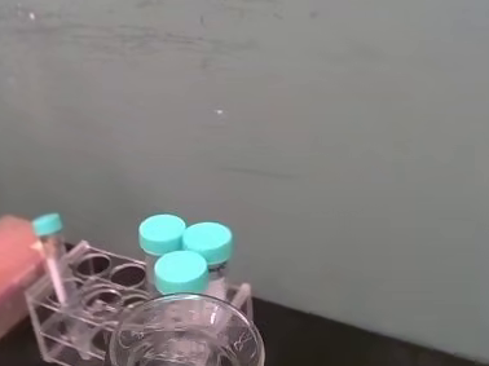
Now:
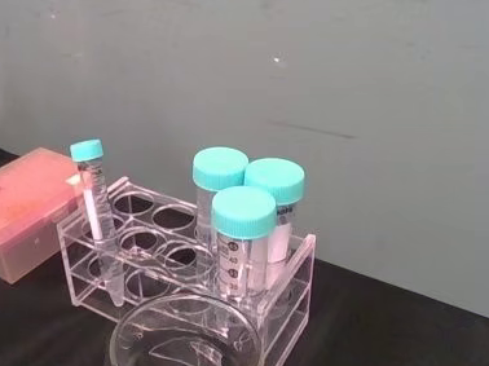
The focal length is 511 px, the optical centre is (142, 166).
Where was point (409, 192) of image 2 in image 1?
[349, 223]
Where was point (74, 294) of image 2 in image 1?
[45, 351]
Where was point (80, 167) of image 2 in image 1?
[42, 239]
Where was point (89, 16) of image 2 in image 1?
[47, 79]
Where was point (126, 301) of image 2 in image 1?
[92, 356]
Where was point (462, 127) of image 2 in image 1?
[386, 163]
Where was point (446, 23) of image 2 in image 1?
[361, 75]
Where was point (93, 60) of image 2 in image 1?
[53, 119]
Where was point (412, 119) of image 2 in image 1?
[343, 159]
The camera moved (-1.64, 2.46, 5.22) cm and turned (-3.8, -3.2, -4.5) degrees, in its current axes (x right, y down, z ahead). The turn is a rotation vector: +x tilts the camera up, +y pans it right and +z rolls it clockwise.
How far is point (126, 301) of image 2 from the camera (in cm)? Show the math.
Same point in image 1: (92, 356)
Lens distortion: small
With the camera's turn undone = (92, 356) rotated by (3.8, 3.2, 4.5) degrees = (108, 314)
Parallax in x = 108 − 126 = -18 px
Pixels from centre = 108 − 142 = -34 px
Depth = (focal length × move right − pixels from centre × move ahead) / parallax = (511 × (-1.64) − (-34) × 5.22) / (-18) = (-838.04 − (-177.48)) / (-18) = -660.56 / (-18) = 36.7 cm
